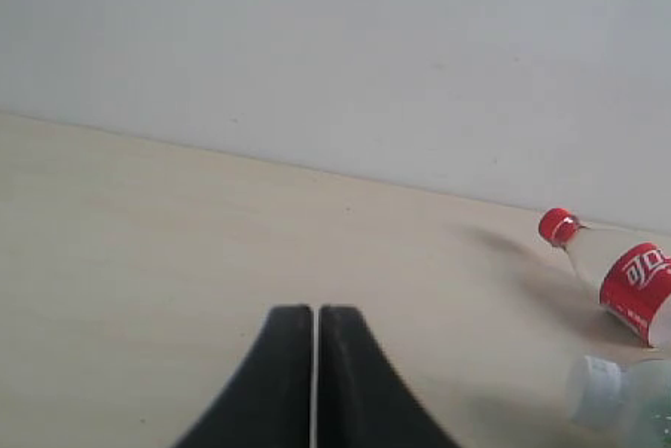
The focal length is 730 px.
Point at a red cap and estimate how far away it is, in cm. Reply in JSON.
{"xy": [558, 226], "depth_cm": 61.5}
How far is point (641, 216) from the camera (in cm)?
74.0
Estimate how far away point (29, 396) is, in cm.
38.3
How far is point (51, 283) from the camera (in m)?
0.470
